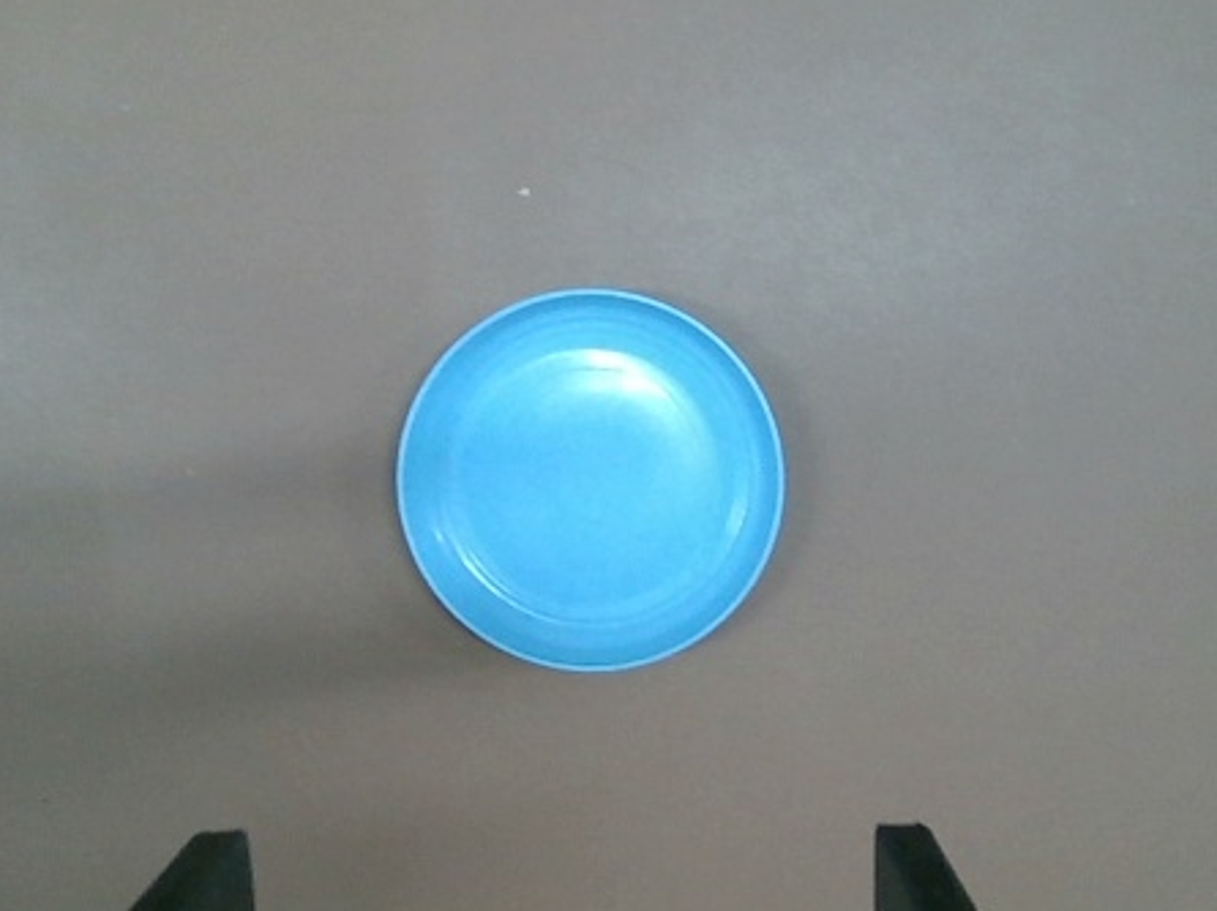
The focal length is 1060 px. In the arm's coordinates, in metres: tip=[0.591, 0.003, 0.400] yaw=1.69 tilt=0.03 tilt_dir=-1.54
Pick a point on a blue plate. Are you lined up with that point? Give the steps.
Blue plate: at (588, 456)
Going straight down, the gripper lands at: (625, 488)
Error right in the picture ≈ -0.020 m
Error up in the picture ≈ 0.017 m
Picture right, in the arm's axes = (cos(yaw), sin(yaw)) = (cos(1.69), sin(1.69)) = (-0.119, 0.993)
Picture up, in the arm's axes = (-sin(yaw), cos(yaw)) = (-0.993, -0.119)
Move = error right * picture right + error up * picture up = -0.020 * (-0.119, 0.993) + 0.017 * (-0.993, -0.119) = (-0.015, -0.022) m
Target = tip + move = (0.591, 0.003) + (-0.015, -0.022) = (0.576, -0.019) m
Distance to move = sqrt((-0.015)^2 + (-0.022)^2) = 0.027 m
Lined up (within 0.02 m)? 0.027 >= 0.02, so no
